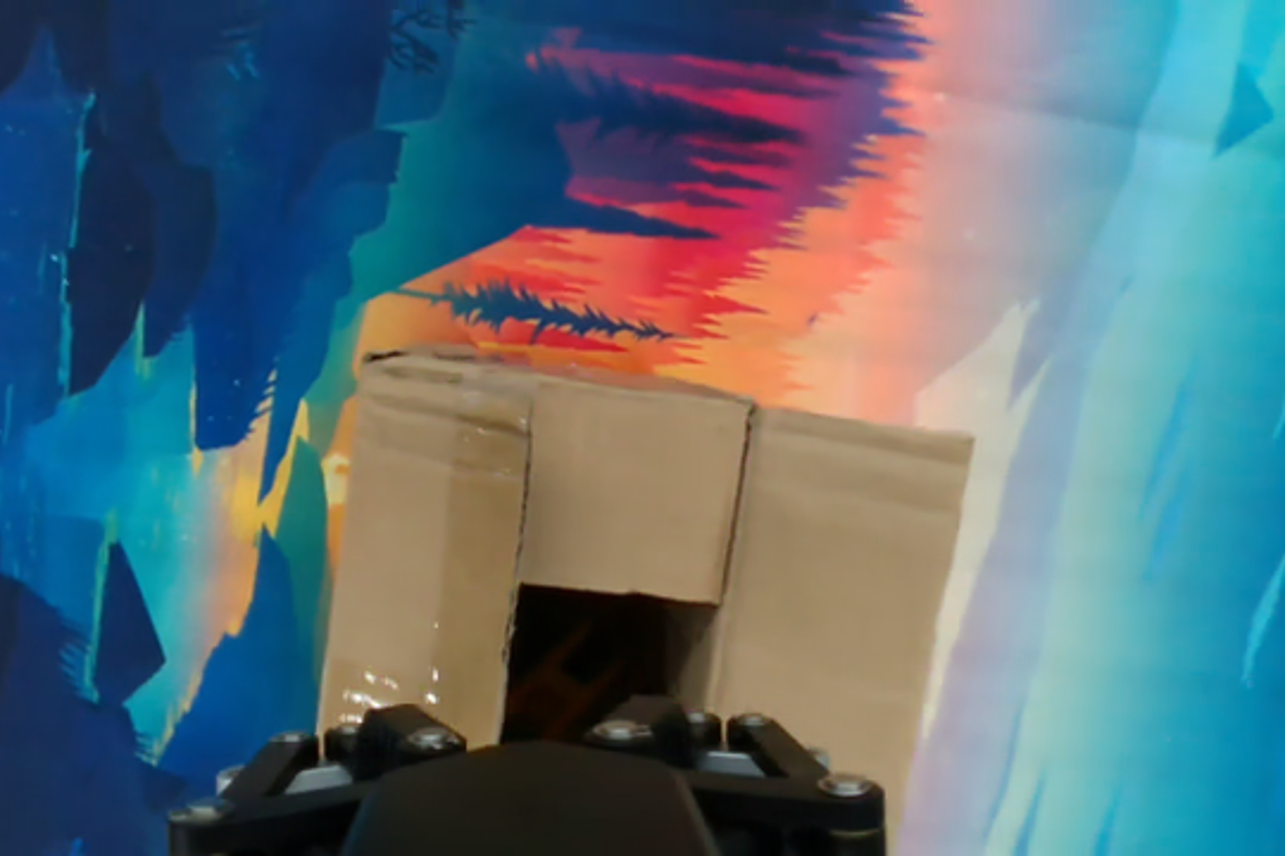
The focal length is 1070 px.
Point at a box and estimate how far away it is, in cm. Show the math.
Pixel: (615, 488)
Endpoints: (346, 530), (934, 619)
Size in pixels = √((934 - 346)² + (619 - 530)²) = 595 px
Actual size ≈ 15.7 cm
Distance = focal length × actual size / size in pixels = 1070 × 15.7 / 595 = 28.2 cm
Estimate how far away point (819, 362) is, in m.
0.434
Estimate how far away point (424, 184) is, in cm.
41.9
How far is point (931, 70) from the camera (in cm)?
42.0
